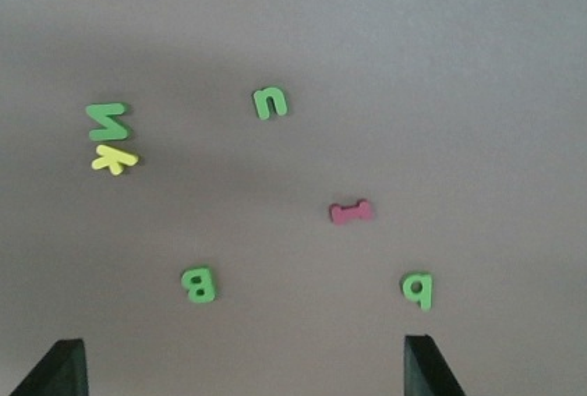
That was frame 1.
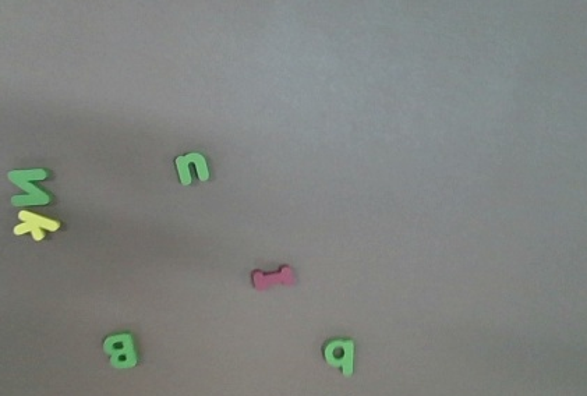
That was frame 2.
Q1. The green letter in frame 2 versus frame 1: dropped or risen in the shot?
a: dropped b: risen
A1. a

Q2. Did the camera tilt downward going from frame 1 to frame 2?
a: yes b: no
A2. b

